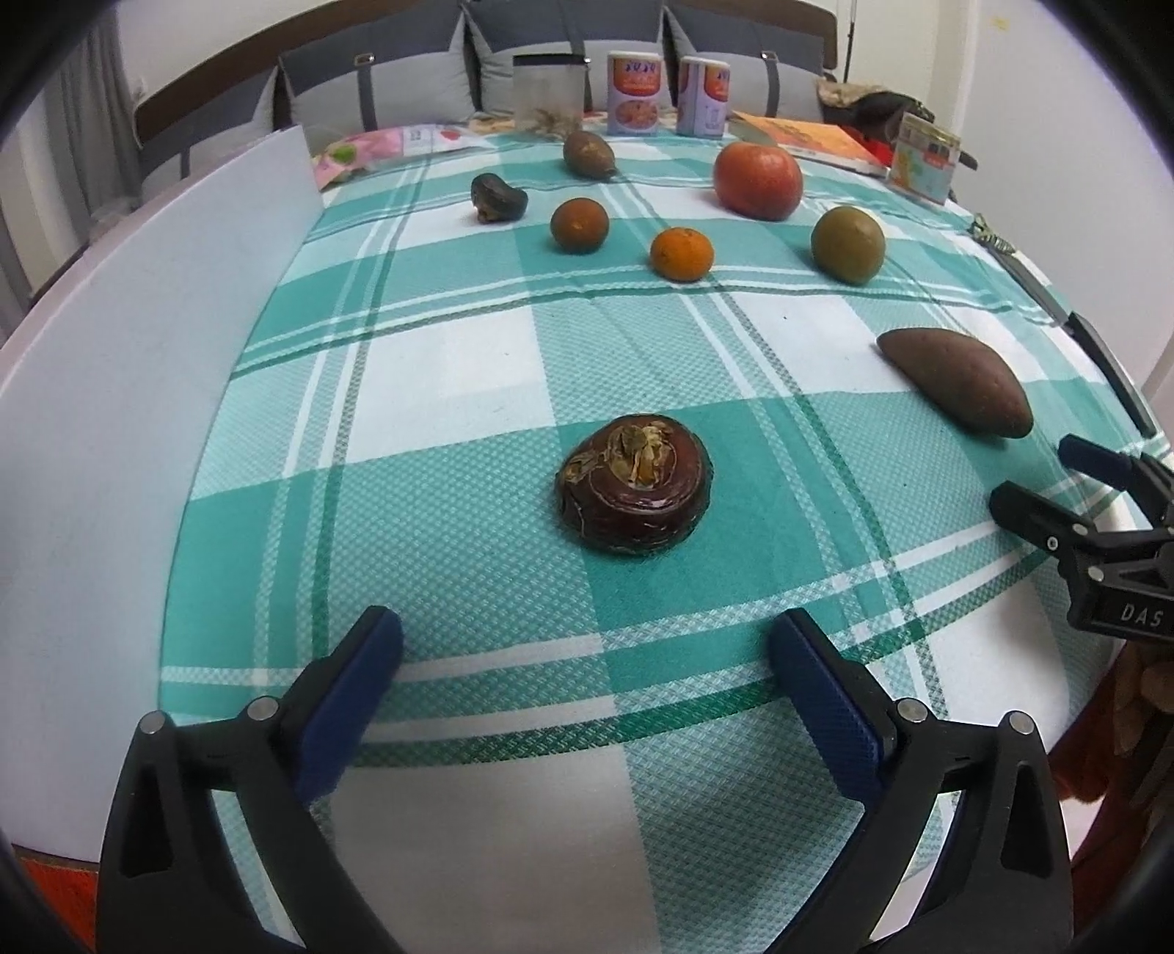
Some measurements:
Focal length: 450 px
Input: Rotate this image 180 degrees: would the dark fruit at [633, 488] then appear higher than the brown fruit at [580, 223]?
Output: yes
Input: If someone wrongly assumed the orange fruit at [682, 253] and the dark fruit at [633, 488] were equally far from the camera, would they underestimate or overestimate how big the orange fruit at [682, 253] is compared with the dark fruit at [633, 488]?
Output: underestimate
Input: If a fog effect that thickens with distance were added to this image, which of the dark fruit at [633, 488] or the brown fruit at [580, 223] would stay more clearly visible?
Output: the dark fruit
